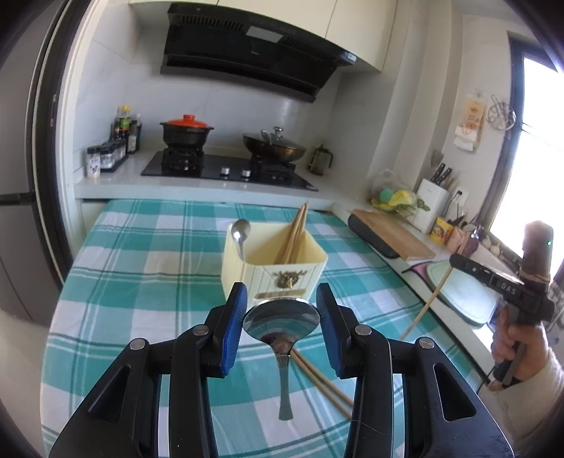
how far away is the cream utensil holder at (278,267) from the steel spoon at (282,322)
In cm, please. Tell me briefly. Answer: Just about 22 cm.
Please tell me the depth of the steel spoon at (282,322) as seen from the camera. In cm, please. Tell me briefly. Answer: Roughly 10 cm from the viewpoint.
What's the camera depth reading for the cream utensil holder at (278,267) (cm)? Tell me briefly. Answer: Somewhere near 32 cm.
